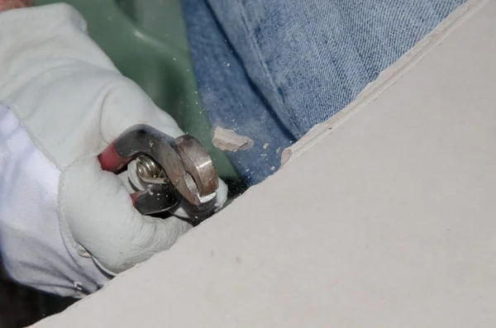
depth to the metal plier jaw at (x=162, y=168) (cm) ... 45.4
pixel (x=283, y=54) z distance from camera (cm) ... 56.0
distance between the metal plier jaw at (x=162, y=168) and pixel (x=283, y=54) (cm) ... 15.4
pixel (x=341, y=28) depth (cm) ... 52.1
camera-to-pixel (x=9, y=39) distance (cm) ... 51.8
pixel (x=390, y=115) depth estimate (cm) ... 37.0
distance pixel (x=390, y=115) to pixel (x=341, y=28) (cm) ... 16.6
